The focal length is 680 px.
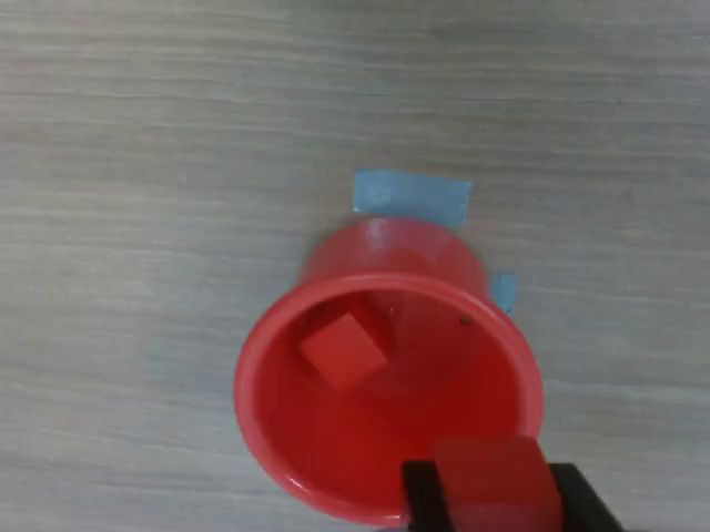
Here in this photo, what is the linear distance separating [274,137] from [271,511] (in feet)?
0.602

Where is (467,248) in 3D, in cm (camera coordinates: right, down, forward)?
(4.4, -0.7, 26.0)

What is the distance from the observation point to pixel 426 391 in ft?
0.910

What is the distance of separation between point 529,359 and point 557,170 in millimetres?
85

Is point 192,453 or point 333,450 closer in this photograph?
point 333,450

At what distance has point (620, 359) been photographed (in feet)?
0.911

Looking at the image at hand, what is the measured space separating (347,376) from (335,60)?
0.376 ft

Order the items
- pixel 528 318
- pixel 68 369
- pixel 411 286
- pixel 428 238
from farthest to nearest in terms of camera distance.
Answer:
pixel 68 369, pixel 528 318, pixel 428 238, pixel 411 286

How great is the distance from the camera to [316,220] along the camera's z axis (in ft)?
0.867

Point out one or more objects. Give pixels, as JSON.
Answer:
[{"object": "red cube", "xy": [489, 479]}]

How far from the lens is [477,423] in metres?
0.237

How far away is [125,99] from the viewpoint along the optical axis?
0.252 m

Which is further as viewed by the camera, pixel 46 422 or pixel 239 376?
pixel 46 422

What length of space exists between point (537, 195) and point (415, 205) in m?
0.045

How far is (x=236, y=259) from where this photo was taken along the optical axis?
0.275 meters

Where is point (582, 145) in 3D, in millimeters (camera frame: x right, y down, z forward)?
(82, -44, 243)

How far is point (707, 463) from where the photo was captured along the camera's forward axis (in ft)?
0.968

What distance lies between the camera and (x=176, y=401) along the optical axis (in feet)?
1.008
